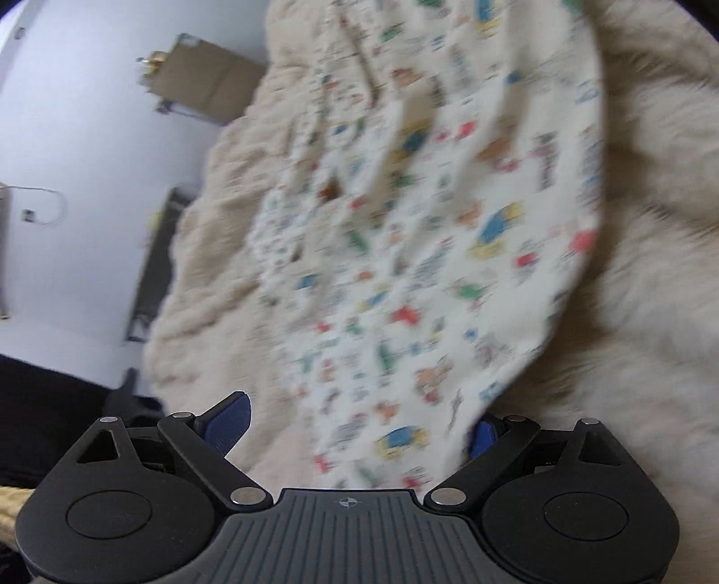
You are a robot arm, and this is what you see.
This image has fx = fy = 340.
depth to the point at (x=113, y=537) (m):
0.040
depth to the point at (x=179, y=84) (m):
1.197
measured depth of the point at (x=84, y=402) (m):
1.162
estimated depth of the point at (x=135, y=241) (m):
1.996
the point at (x=102, y=284) z-depth (m):
2.044
